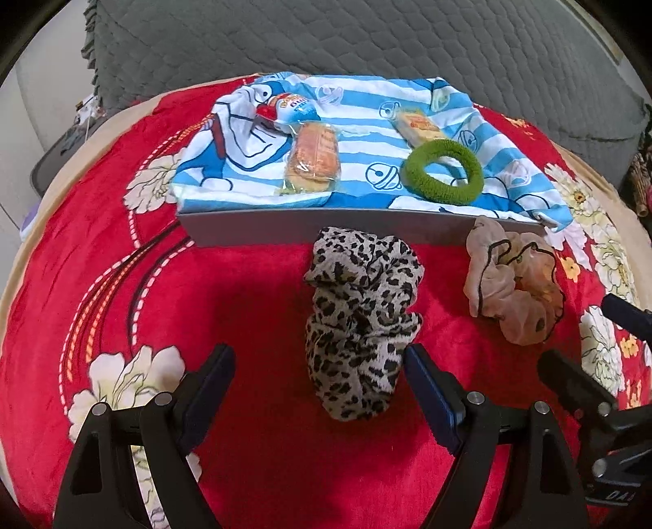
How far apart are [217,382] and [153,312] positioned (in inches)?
3.67

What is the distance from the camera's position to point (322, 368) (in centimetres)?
12.0

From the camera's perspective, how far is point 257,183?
0.197 m

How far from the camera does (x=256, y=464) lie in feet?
0.344

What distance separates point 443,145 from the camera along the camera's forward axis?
202 millimetres

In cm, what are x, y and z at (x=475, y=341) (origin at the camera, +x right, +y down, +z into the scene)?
(9.8, 4.1, 13.8)

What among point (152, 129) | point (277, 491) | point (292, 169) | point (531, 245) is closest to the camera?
point (277, 491)

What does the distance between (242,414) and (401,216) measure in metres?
0.155

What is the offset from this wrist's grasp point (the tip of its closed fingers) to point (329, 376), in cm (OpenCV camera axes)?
(0.3, 1.4, -1.2)

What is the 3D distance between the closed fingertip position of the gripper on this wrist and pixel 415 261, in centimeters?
7.0

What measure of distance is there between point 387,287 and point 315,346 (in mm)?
48

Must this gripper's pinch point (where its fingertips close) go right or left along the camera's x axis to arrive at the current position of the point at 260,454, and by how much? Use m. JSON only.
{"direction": "left", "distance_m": 0.034}

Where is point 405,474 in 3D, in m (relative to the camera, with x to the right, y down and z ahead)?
(0.044, 0.105, 0.100)

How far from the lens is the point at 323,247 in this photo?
134 mm

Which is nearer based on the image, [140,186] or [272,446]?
[272,446]

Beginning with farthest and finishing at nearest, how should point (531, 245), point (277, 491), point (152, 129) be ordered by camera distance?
point (152, 129), point (531, 245), point (277, 491)

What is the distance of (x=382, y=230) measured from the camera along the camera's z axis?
0.167m

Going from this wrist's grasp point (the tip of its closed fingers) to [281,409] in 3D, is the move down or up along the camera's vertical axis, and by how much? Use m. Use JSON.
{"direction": "down", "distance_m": 0.036}

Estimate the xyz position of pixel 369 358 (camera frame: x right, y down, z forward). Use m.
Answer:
(0.022, 0.039, 0.116)

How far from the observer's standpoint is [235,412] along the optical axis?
12.0 centimetres

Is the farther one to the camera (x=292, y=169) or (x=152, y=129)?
(x=152, y=129)

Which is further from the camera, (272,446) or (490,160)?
(490,160)

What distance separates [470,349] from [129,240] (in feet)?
0.878

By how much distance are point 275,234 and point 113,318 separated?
0.454ft

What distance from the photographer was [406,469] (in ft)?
0.332

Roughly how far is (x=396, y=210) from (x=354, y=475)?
15.8 centimetres

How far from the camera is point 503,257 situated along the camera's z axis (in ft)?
0.431
